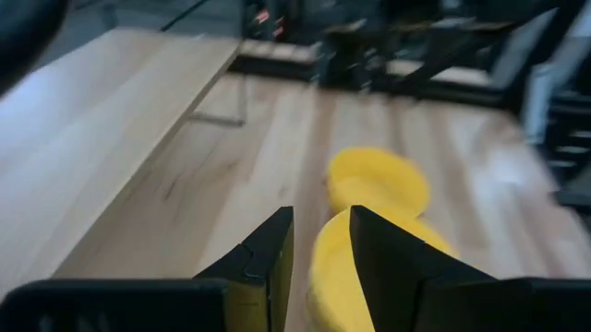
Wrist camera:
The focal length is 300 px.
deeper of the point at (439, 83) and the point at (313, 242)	the point at (439, 83)
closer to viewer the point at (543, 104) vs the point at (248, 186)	the point at (248, 186)
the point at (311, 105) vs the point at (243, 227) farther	the point at (311, 105)
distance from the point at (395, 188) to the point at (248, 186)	20.2 centimeters
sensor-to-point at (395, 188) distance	38.8 centimeters
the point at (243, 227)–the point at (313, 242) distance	9.0 centimeters
